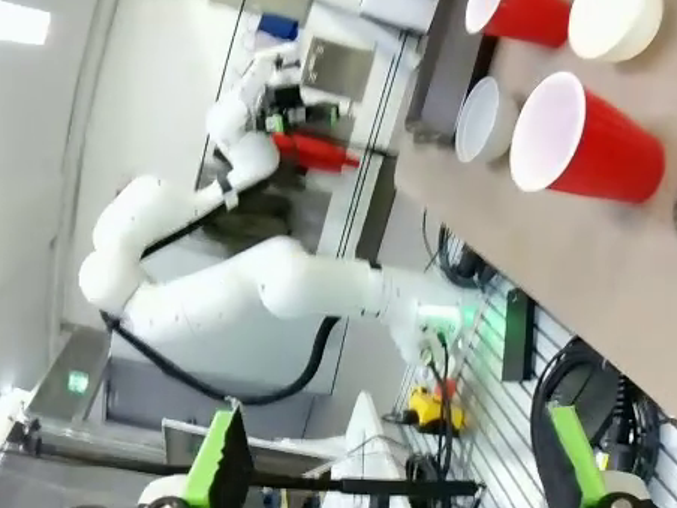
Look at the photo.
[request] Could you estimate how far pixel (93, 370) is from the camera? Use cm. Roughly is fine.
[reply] 452 centimeters.
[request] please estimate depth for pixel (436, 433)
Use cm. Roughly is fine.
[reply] 92 centimeters.
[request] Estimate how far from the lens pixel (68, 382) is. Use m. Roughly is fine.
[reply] 4.24 meters.
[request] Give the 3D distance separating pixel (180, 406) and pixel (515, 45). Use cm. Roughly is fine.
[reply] 470 centimeters.
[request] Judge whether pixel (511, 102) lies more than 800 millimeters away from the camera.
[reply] No.
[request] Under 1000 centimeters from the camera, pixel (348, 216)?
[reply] Yes.
